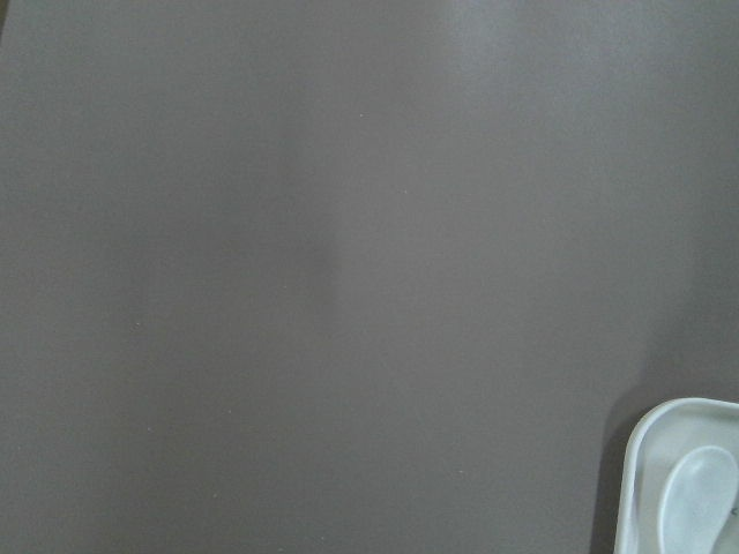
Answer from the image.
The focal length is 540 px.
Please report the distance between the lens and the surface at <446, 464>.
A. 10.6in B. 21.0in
A. 10.6in
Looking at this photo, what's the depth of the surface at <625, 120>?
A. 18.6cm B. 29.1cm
B. 29.1cm
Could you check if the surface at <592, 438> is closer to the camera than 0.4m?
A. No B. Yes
B. Yes
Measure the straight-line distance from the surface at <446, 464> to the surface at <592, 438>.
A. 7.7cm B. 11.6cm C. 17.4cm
A. 7.7cm
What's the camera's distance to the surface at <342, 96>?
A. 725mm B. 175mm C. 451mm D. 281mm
D. 281mm
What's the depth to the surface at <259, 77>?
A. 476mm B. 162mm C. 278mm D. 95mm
C. 278mm
